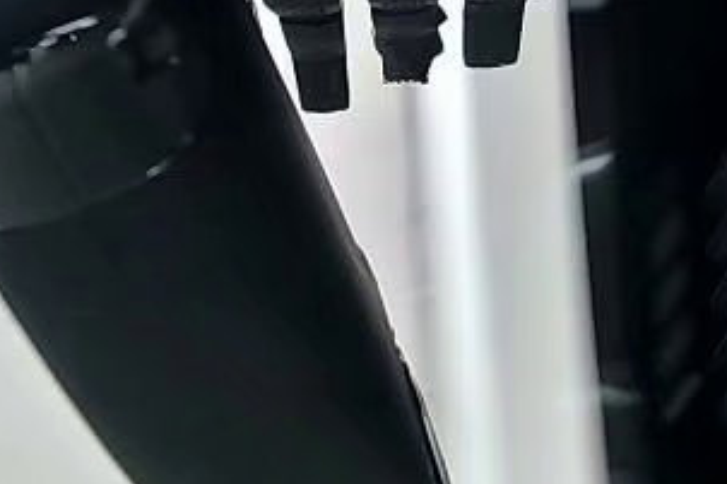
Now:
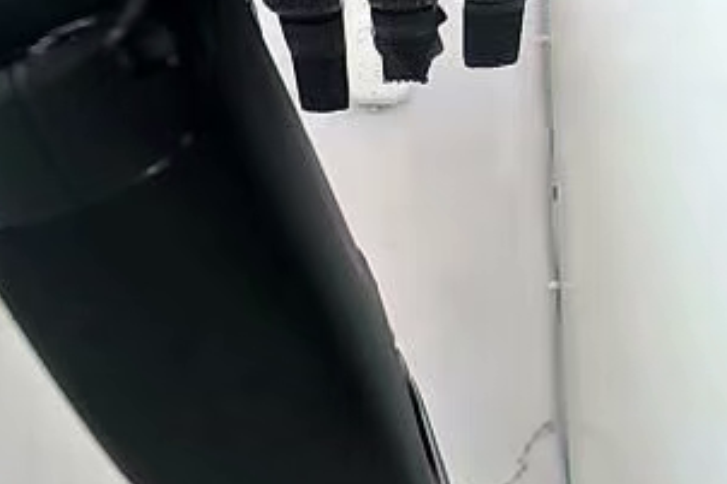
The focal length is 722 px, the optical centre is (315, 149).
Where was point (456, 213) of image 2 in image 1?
hidden
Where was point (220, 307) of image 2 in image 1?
on the gripper
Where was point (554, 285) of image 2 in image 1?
[424, 325]
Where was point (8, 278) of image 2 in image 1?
on the gripper
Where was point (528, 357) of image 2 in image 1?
hidden
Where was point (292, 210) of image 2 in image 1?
on the gripper
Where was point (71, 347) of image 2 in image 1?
on the gripper
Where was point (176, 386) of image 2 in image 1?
on the gripper
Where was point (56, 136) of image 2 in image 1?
on the gripper
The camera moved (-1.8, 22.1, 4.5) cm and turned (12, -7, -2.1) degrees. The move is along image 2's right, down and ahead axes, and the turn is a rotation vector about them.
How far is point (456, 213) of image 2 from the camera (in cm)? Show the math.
Match in image 1: hidden, so can't triangulate
Estimated depth: about 66.9 cm
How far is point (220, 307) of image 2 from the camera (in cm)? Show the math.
Match in image 1: it moves with the camera, so can't triangulate
Estimated depth: about 6.4 cm
